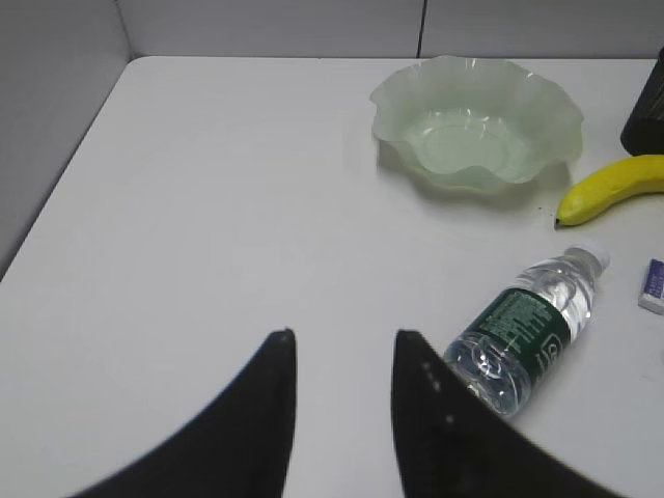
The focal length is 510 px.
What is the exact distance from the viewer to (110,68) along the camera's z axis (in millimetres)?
642

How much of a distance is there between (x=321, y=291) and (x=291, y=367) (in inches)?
13.16

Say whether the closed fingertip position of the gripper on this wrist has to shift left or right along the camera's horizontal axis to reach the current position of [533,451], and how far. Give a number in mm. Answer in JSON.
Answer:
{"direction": "right", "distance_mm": 26}

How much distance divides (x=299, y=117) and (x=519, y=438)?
1.835 ft

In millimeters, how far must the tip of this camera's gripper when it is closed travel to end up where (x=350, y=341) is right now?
290

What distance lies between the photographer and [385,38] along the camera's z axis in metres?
0.683

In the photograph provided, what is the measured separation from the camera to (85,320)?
41.5 centimetres

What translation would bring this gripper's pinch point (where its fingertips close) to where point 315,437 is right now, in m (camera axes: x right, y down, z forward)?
(-0.014, 0.109, 0.233)

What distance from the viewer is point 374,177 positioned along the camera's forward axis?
53.7 centimetres

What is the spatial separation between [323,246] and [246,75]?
1.023 feet

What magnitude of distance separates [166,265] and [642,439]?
39.2cm

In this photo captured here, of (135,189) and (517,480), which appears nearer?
(517,480)

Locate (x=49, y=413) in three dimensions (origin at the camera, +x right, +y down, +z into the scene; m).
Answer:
(-0.200, 0.130, 0.363)

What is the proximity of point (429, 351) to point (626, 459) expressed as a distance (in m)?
0.328

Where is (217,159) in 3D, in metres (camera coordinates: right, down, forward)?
(-0.125, -0.075, 0.553)

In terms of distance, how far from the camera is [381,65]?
689 mm

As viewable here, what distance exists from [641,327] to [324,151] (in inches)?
13.42

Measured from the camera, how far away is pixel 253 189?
20.56 inches

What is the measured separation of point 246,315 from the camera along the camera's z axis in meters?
0.419

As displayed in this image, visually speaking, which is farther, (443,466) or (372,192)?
(372,192)

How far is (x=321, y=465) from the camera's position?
34.1cm

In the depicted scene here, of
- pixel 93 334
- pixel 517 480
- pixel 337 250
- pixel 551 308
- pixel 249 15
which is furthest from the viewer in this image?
pixel 249 15

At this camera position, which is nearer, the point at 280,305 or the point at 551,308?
the point at 551,308

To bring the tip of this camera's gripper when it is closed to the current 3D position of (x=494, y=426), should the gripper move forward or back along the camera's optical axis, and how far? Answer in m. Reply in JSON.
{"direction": "back", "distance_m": 0.042}

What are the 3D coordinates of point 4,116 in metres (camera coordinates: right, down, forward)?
(-0.288, -0.098, 0.452)

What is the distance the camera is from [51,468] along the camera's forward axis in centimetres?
33.8

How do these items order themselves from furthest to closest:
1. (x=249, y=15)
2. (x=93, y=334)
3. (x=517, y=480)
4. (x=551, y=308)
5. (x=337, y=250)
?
(x=249, y=15), (x=337, y=250), (x=93, y=334), (x=551, y=308), (x=517, y=480)
